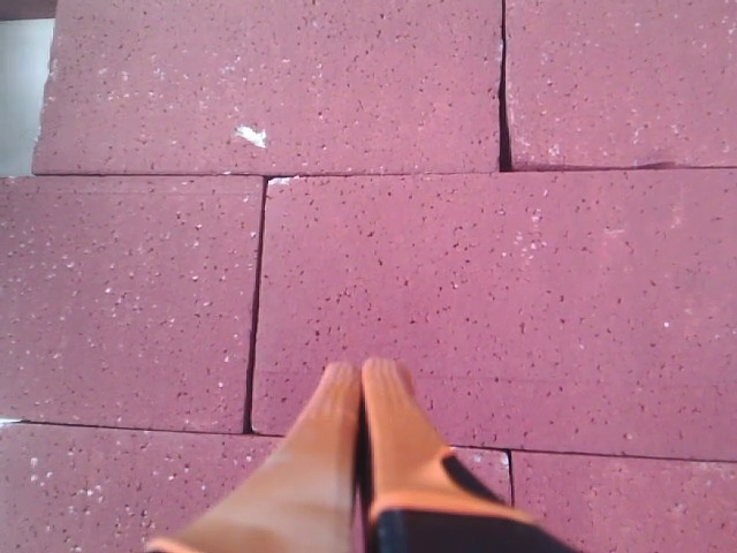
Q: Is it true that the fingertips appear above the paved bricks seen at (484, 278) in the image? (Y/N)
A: N
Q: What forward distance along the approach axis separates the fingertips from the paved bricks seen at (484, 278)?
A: About 12.7 centimetres
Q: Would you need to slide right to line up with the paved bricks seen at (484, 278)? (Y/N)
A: Y
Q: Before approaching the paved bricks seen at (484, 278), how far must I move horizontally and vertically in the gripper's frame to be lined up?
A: Right: 5.3 centimetres and down: 2.5 centimetres
